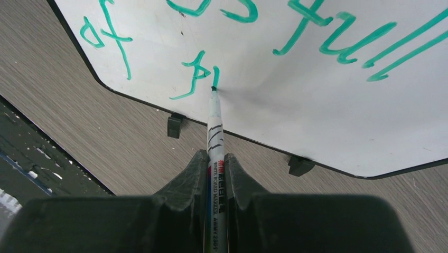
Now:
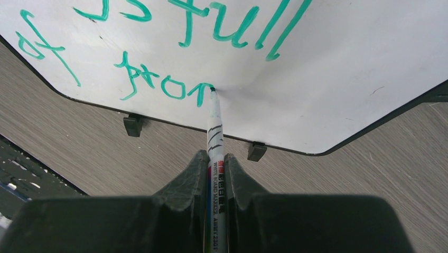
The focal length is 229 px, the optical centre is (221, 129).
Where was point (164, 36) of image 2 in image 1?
[260, 40]
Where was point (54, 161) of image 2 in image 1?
[81, 153]
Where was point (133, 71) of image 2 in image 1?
[201, 72]
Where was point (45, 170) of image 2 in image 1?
[70, 161]
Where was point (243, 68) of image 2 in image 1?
[335, 84]
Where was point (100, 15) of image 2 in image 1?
[195, 9]
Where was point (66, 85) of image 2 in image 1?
[114, 77]
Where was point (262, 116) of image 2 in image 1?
[326, 133]
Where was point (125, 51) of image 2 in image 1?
[203, 51]
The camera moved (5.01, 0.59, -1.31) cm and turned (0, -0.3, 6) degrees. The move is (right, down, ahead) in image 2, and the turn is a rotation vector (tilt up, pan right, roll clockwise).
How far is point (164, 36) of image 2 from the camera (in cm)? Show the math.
In image 1: (260, 40)
Lens distortion: small
With the camera's turn undone = (260, 40) rotated by (0, 0.3, -6) degrees = (252, 36)
Disparity in x = 252 − 164 = 88 px
Pixels from centre = 252 − 221 = 31 px
Depth = (focal length × move right − pixels from centre × move ahead) / disparity = (229 × 5.01 − 31 × (-1.31)) / 88 = (1147.29 − (-40.61)) / 88 = 1187.9 / 88 = 13.5 cm
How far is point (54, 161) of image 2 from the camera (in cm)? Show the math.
In image 1: (81, 153)
Lens distortion: small
With the camera's turn undone = (81, 153) rotated by (0, 0.3, -6) degrees = (86, 167)
Disparity in x = 86 − 54 = 32 px
Pixels from centre = 86 − 221 = -135 px
Depth = (focal length × move right − pixels from centre × move ahead) / disparity = (229 × 5.01 − (-135) × (-1.31)) / 32 = (1147.29 − 176.85) / 32 = 970.44 / 32 = 30.3 cm
